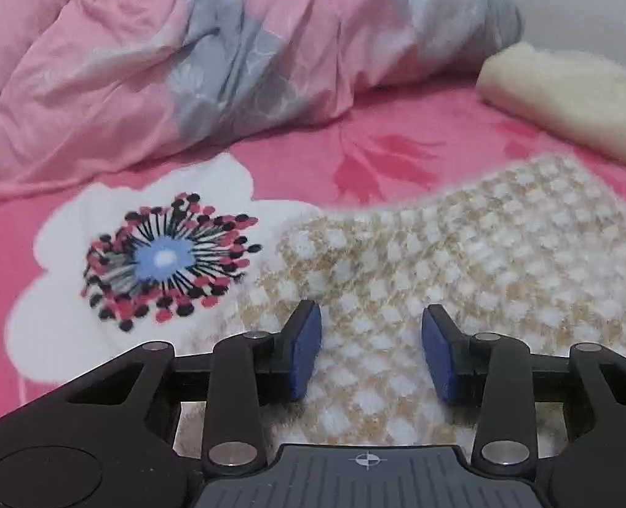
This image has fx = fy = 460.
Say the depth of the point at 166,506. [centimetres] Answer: The z-distance from the camera to the point at 166,506 is 5.5 cm.
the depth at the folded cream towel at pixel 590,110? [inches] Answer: The estimated depth of the folded cream towel at pixel 590,110 from the camera is 16.0 in.
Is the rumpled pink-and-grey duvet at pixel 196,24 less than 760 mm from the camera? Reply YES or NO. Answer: YES
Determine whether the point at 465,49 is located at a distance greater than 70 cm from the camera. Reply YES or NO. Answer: NO
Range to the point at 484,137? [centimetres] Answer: Seen from the camera, the point at 484,137 lies at a depth of 43.7 cm.
